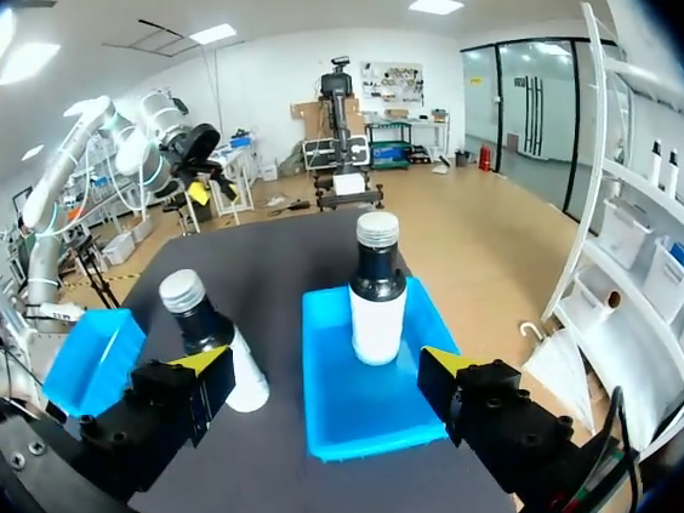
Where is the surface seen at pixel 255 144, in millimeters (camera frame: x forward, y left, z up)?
(3809, 1428, 1862)

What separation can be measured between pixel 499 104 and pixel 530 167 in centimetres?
117.0

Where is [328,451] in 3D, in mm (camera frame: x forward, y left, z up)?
(177, 11, -171)

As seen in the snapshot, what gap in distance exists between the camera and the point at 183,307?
0.184 meters

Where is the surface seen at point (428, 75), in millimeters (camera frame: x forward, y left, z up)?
(3509, -1536, 3192)

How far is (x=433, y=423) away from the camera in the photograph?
0.618 feet

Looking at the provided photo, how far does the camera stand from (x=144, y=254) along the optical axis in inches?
88.18

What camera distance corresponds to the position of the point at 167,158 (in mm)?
416

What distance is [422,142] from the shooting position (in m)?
4.154

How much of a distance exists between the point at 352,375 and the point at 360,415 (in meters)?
0.060

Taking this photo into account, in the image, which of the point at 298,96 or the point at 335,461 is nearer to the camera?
the point at 335,461

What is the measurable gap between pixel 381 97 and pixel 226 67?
8.708 feet

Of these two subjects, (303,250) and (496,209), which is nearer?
(303,250)

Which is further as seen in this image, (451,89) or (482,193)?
(451,89)

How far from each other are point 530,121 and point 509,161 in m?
0.815

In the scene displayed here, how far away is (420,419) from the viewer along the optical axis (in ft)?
0.820

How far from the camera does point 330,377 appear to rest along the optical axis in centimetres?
31.5

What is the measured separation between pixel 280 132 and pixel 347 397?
167.92 inches

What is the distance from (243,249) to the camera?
0.620 metres

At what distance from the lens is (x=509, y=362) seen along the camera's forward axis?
1.027 meters

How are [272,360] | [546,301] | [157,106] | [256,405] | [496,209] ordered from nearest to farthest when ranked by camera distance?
[256,405]
[272,360]
[157,106]
[546,301]
[496,209]

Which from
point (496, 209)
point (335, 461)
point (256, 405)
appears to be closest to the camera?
point (335, 461)

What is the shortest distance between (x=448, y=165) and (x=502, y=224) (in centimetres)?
184.6
